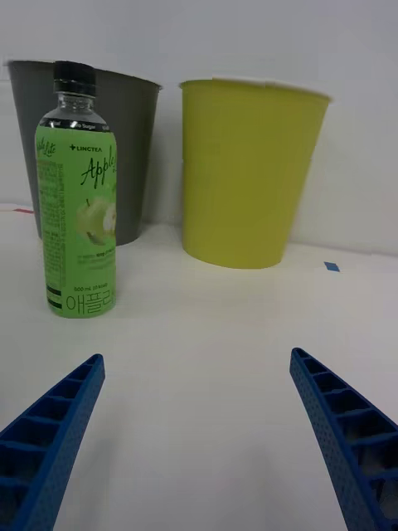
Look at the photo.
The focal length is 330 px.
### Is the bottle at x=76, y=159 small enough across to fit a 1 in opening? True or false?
False.

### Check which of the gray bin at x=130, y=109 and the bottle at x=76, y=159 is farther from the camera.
I think the gray bin.

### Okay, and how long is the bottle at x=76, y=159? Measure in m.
Roughly 0.204 m.

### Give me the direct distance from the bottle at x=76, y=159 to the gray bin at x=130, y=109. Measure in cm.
Around 20.4 cm.

